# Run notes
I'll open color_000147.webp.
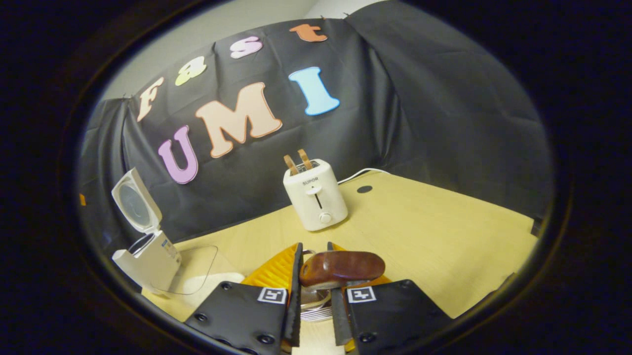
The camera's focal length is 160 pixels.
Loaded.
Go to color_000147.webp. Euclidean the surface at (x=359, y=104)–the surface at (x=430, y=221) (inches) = 25
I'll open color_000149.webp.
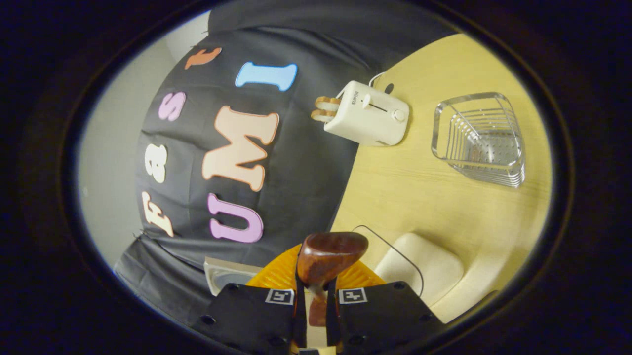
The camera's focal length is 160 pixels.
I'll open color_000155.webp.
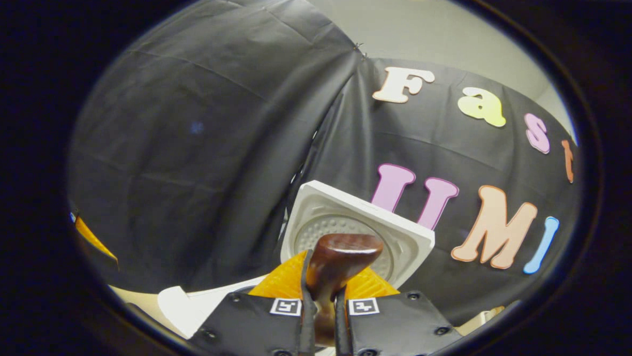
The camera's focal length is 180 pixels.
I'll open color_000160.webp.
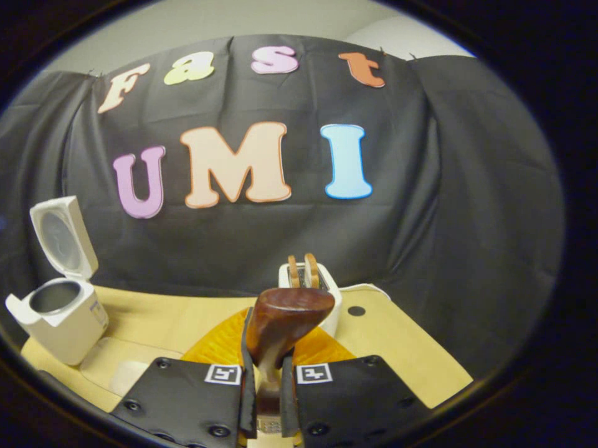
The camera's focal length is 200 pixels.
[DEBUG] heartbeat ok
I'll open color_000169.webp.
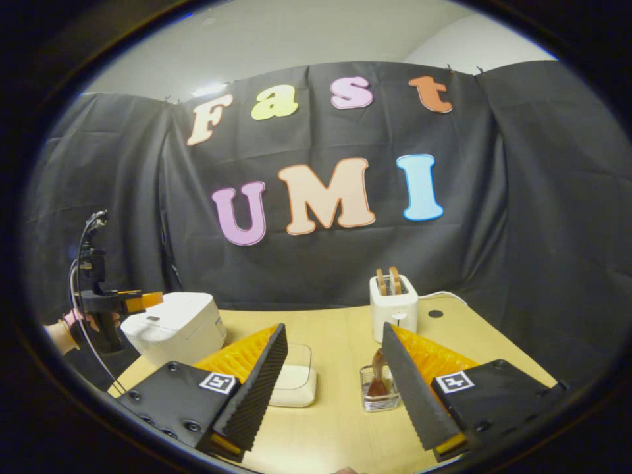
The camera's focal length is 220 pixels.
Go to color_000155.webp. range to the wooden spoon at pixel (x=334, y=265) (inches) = 3
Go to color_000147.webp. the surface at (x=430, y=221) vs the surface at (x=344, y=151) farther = surface at (x=344, y=151)
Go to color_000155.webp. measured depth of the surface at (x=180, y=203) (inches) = 19
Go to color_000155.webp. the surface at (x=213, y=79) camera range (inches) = 18
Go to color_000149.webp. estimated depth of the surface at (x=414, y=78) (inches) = 11
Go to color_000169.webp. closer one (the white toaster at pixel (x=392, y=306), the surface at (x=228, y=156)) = white toaster at pixel (x=392, y=306)
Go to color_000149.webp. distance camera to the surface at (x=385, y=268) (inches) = 10
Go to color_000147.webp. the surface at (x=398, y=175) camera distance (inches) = 29
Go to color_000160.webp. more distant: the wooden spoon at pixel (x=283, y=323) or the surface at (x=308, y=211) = surface at (x=308, y=211)
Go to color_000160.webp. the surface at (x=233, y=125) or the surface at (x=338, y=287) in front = surface at (x=233, y=125)
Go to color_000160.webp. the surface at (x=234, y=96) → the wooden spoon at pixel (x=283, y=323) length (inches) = 32
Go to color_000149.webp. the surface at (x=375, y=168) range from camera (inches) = 17
